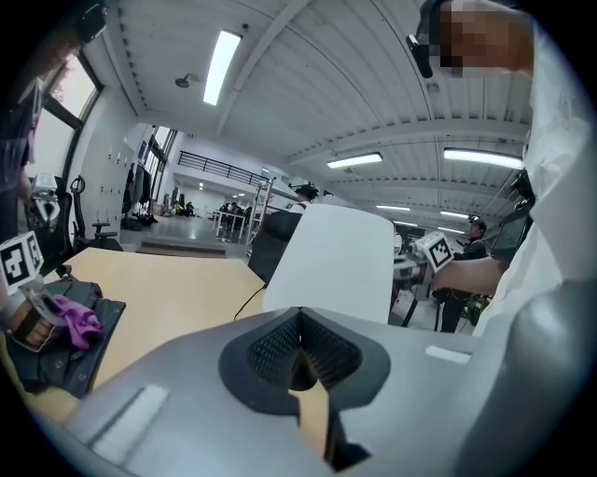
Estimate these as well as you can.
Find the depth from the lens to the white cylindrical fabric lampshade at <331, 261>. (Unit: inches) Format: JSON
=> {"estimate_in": 6.6}
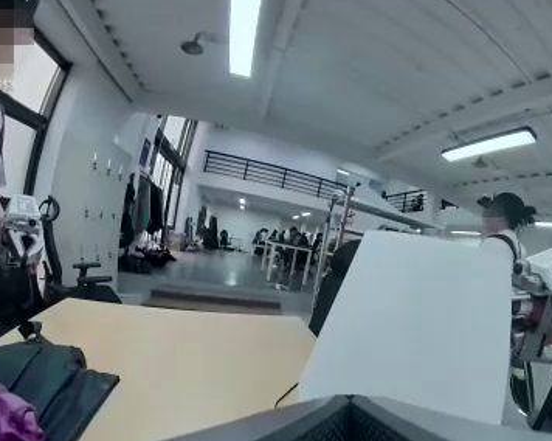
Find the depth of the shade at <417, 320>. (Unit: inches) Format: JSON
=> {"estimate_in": 5.6}
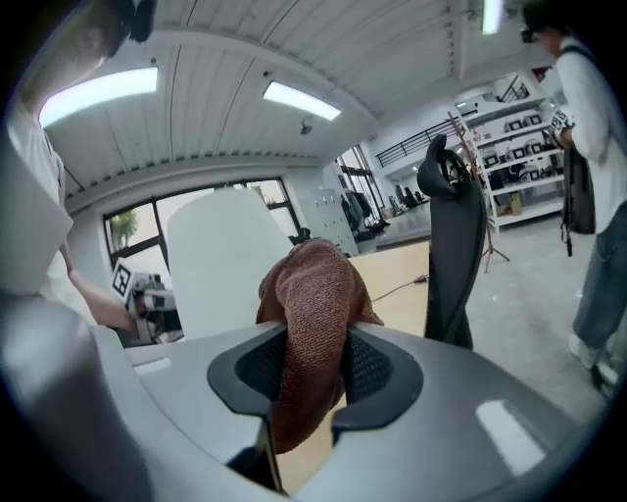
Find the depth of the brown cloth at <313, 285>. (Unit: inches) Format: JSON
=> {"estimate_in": 3.6}
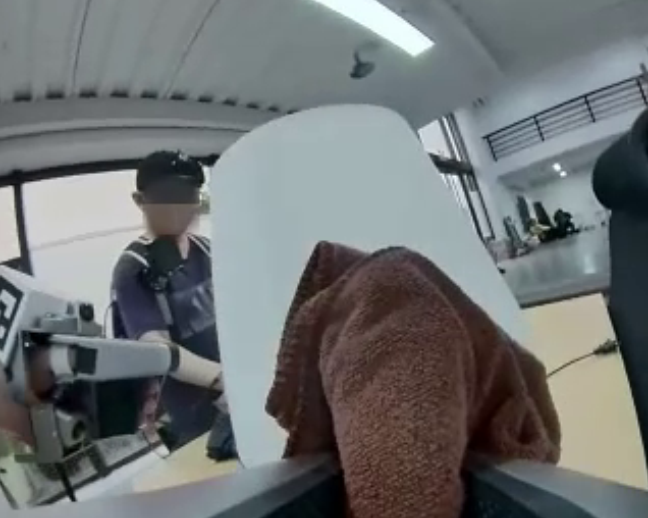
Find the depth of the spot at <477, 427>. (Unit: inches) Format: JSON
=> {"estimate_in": 3.5}
